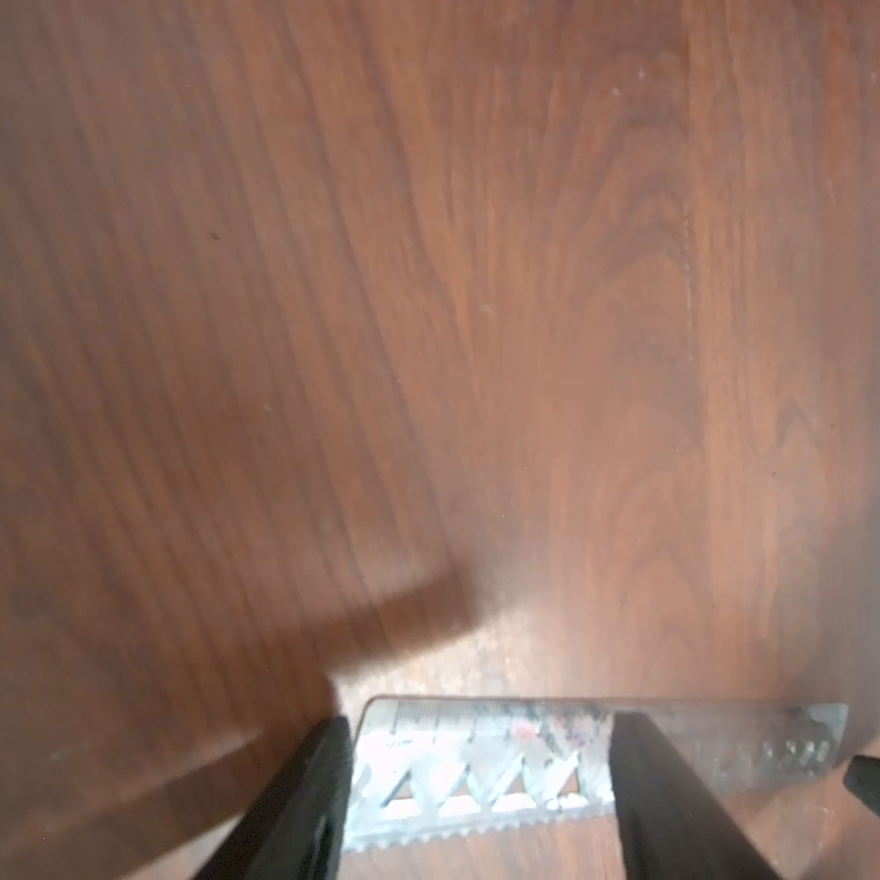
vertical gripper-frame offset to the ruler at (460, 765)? A correction of 0.9 inches down.
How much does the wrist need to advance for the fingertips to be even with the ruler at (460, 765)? The ruler at (460, 765) is 0.3 inches ahead.
